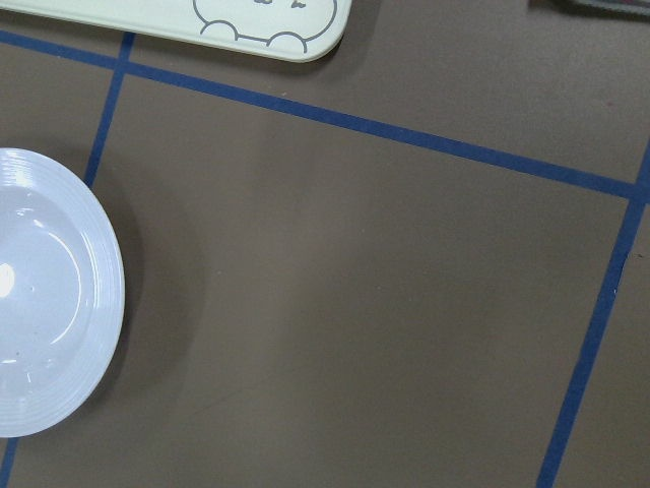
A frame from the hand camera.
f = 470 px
The nearer to the camera, of the surface at (108, 257) and the surface at (27, 95), is the surface at (108, 257).
Going straight from the surface at (414, 291) to the surface at (27, 95) covers 37cm.
Of the pair the surface at (640, 237) and the surface at (64, 438), the one farther out is the surface at (64, 438).
The surface at (108, 257) lies at a distance from the surface at (640, 237) of about 36cm.
The z-distance from the camera to the surface at (468, 154) is 32cm.
The surface at (291, 92) is at a depth of 35cm.
The surface at (414, 291) lies at roughly 33cm from the camera.
The distance of the surface at (291, 92) from the surface at (468, 154) is about 14cm.
